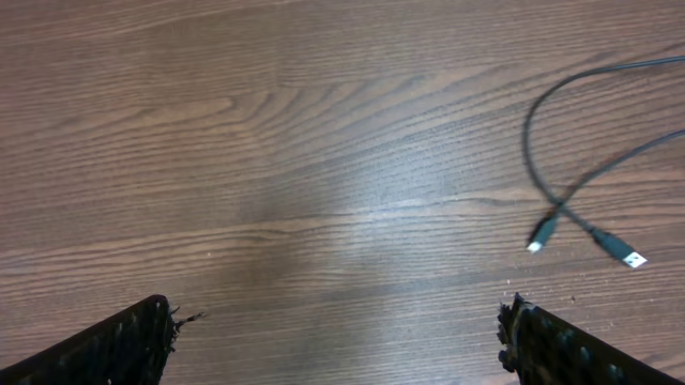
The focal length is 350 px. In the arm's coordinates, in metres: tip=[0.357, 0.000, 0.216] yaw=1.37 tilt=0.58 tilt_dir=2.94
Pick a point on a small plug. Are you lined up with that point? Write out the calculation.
Small plug: pixel (610, 242)
Going straight down, the gripper lands at: (342, 260)
Gap right in the picture ≈ 0.246 m
Gap up in the picture ≈ 0.018 m
Picture right, in the arm's axes = (cos(yaw), sin(yaw)) = (cos(1.37), sin(1.37)) = (0.199, 0.980)
Picture up, in the arm's axes = (-sin(yaw), cos(yaw)) = (-0.980, 0.199)
Move = gap right × picture right + gap up × picture up = 0.246 × (0.199, 0.980) + 0.018 × (-0.980, 0.199) = (0.031, 0.245) m
New position = tip + move = (0.357, 0.000) + (0.031, 0.245) = (0.388, 0.245) m
Distance to move = √(0.031² + 0.245²) = 0.247 m
Lined up (within 0.02 m)? 0.247 ≥ 0.02, so no
